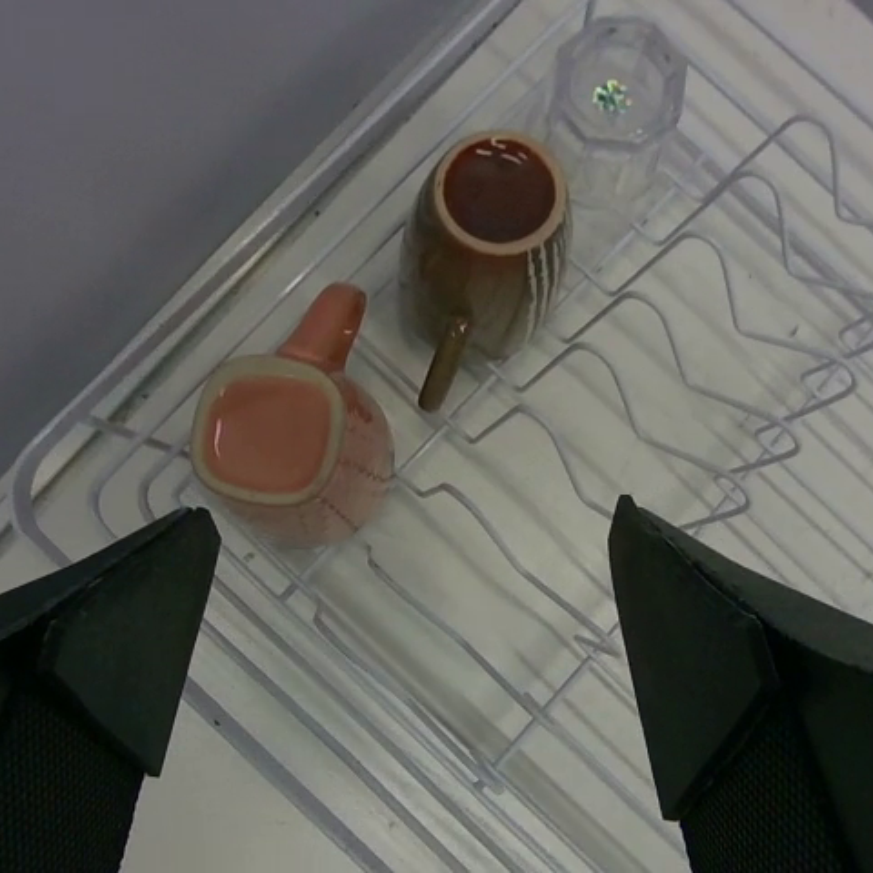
Suppose the robot picks up the brown ribbed cup near <488, 231>, then the pink cup near <290, 437>. Which way does its hand move between the picks, left or right?
Answer:
Left
If a gripper meant to grasp the rightmost of the brown ribbed cup near <488, 231> or the pink cup near <290, 437> in the image slipped onto the other one, which did it end up grasping?
Answer:
The pink cup
With image rows numbered from the top starting at zero, is the row number of the pink cup near <290, 437> smaller than that of the brown ribbed cup near <488, 231>?
Answer:
No
